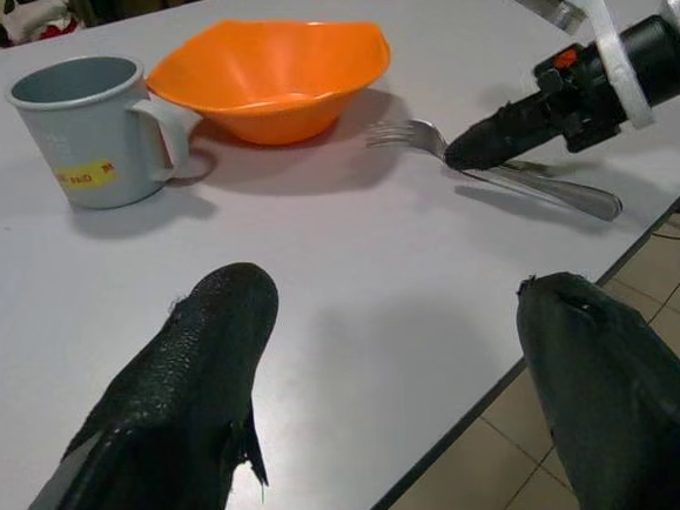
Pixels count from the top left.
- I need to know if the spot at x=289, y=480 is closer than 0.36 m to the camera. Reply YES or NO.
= YES.
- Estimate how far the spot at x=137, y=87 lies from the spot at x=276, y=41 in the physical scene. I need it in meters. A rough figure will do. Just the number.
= 0.17
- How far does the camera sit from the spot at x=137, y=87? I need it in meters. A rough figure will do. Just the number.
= 0.29
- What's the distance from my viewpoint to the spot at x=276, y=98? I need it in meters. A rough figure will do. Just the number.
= 0.42
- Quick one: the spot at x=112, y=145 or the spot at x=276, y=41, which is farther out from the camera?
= spot at x=276, y=41
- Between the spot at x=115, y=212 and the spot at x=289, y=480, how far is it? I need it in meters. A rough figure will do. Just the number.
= 0.22
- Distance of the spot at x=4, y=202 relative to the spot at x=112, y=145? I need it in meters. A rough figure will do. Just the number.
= 0.11
